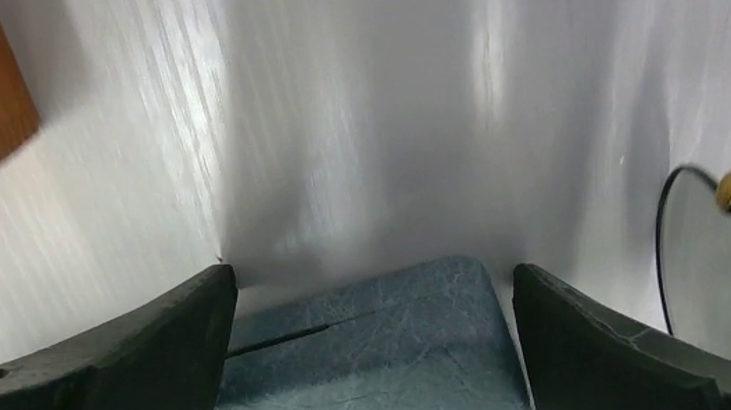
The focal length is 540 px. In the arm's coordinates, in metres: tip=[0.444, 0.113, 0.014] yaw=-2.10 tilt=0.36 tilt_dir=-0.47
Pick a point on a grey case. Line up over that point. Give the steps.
Grey case: at (372, 406)
Where the gripper would land: (373, 274)
Error right in the picture ≈ 0.000 m
Error up in the picture ≈ -0.016 m
Picture right, in the arm's axes = (cos(yaw), sin(yaw)) = (cos(-2.10), sin(-2.10)) = (-0.505, -0.863)
Picture up, in the arm's axes = (-sin(yaw), cos(yaw)) = (0.863, -0.505)
Move = error right × picture right + error up × picture up = 0.000 × (-0.505, -0.863) + (-0.016) × (0.863, -0.505) = (-0.014, 0.008) m
New position = tip + move = (0.444, 0.113) + (-0.014, 0.008) = (0.430, 0.121) m
Length of the move = √((-0.014)² + 0.008²) = 0.016 m
Lined up before the move (within 0.02 m)? 0.016 < 0.02, so yes
